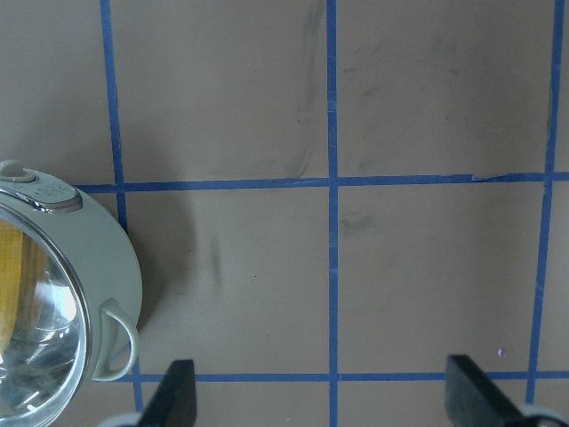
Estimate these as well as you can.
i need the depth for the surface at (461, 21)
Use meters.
0.428
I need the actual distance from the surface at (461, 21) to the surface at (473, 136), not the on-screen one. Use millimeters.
120
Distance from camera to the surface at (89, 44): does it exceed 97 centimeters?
no
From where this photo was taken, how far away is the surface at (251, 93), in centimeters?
44.8
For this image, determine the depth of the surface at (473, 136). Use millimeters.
447
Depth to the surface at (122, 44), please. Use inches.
17.5
